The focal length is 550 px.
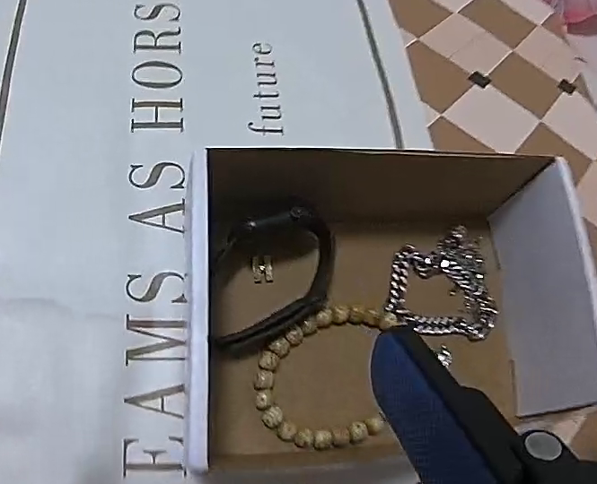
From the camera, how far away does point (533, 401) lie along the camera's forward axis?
0.26 meters

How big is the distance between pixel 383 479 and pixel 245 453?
2.73 inches

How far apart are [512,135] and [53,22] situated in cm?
30.1

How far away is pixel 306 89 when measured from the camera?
313 millimetres

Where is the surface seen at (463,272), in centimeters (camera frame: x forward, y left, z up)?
(29.1, -9.1, -1.8)

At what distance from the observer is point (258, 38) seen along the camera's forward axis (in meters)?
0.32

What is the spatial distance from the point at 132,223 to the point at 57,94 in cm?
8.9

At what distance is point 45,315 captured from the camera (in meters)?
0.23

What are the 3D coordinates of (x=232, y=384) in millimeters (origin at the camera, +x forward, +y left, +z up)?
(244, 27, -65)

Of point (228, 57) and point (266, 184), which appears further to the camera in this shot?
point (228, 57)

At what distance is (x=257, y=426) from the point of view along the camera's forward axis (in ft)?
0.79

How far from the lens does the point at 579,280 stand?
0.767ft

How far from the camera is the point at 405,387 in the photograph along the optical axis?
10.5cm

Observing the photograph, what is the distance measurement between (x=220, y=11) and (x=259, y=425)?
24.2 centimetres

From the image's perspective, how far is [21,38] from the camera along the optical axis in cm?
28.1

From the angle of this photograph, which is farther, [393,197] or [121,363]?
[393,197]

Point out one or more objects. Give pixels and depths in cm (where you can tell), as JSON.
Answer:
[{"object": "wooden bead bracelet", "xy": [309, 386]}, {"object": "open cardboard box", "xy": [551, 297], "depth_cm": 25.5}, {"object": "thick silver chain", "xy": [443, 288]}, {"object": "black band", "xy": [273, 270]}]

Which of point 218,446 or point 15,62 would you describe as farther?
point 15,62
